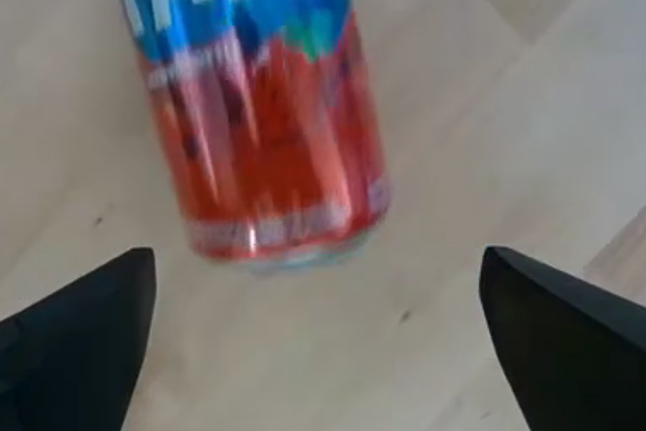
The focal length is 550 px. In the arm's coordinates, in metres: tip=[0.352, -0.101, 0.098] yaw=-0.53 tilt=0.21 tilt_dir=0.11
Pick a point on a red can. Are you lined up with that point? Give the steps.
Red can: at (248, 67)
Where the gripper would land: (277, 218)
Gap right in the picture ≈ -0.007 m
Gap up in the picture ≈ 0.038 m
Picture right, in the arm's axes = (cos(yaw), sin(yaw)) = (cos(-0.53), sin(-0.53)) = (0.863, -0.506)
Picture up, in the arm's axes = (-sin(yaw), cos(yaw)) = (0.506, 0.863)
Move = gap right · picture right + gap up · picture up = -0.007 · (0.863, -0.506) + 0.038 · (0.506, 0.863) = (0.013, 0.036) m
New position = tip + move = (0.352, -0.101) + (0.013, 0.036) = (0.365, -0.065) m
Length of the move = √(0.013² + 0.036²) = 0.038 m
Lined up (within 0.02 m)? 0.038 ≥ 0.02, so no
